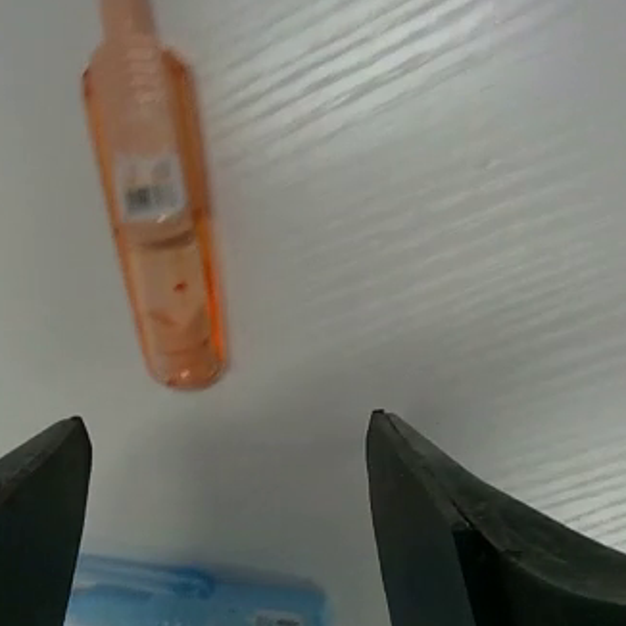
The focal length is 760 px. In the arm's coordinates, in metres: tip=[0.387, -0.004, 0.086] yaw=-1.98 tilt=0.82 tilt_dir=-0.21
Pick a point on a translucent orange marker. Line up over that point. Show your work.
Translucent orange marker: at (141, 104)
Spot straight below the gripper: (278, 392)
Offset right in the image ~ -0.030 m
Offset up in the image ~ 0.074 m
Image right, in the arm's axes = (cos(yaw), sin(yaw)) = (cos(-1.98), sin(-1.98)) = (-0.398, -0.917)
Image up, in the arm's axes = (-sin(yaw), cos(yaw)) = (0.917, -0.398)
Move = offset right * image right + offset up * image up = -0.030 * (-0.398, -0.917) + 0.074 * (0.917, -0.398) = (0.080, -0.002) m
New position = tip + move = (0.387, -0.004) + (0.080, -0.002) = (0.467, -0.006) m
Distance to move = sqrt(0.080**2 + (-0.002)**2) = 0.080 m
Already lined up (within 0.02 m)? 0.080 >= 0.02, so no
